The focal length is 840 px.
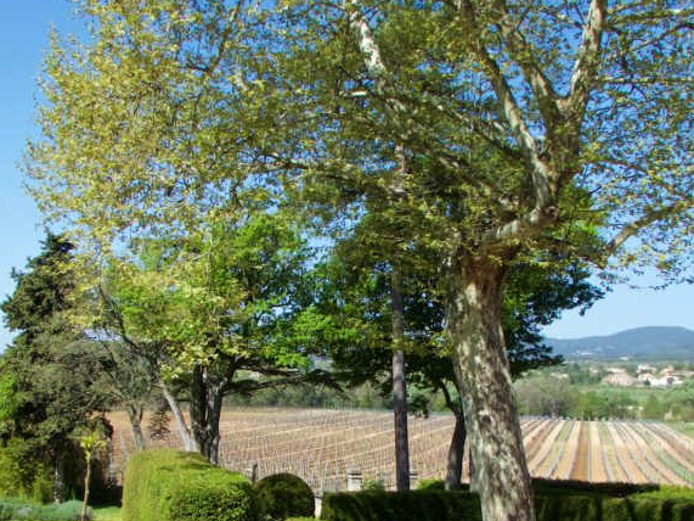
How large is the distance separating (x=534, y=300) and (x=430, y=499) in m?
7.30

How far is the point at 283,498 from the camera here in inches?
766

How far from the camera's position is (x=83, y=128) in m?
11.6

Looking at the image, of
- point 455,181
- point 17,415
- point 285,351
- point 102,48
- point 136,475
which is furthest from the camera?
point 17,415

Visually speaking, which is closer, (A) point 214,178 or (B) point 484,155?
(A) point 214,178

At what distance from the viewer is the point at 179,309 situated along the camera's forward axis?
20796 mm

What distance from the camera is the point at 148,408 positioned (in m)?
35.9

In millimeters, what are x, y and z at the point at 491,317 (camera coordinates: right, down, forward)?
(2144, 837, 12249)

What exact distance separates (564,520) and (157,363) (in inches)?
540

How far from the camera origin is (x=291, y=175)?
12.2 metres

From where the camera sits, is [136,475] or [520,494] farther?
[136,475]

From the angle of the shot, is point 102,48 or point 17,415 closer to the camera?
point 102,48

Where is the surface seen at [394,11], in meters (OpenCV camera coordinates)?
(0.71, -3.63, 12.39)

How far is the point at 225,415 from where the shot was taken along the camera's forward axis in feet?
231

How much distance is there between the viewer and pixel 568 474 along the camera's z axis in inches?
1842

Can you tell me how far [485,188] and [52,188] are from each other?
9260mm

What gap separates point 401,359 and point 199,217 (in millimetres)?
12040

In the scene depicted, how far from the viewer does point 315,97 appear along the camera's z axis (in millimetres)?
11244

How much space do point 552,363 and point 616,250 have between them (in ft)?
56.2

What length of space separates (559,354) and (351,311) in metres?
7.94

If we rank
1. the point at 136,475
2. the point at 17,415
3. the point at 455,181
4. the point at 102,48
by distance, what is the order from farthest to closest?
the point at 17,415
the point at 136,475
the point at 455,181
the point at 102,48

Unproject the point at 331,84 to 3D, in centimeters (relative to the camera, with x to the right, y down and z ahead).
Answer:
(-19, -229, 1114)

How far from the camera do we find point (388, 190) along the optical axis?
12169 mm
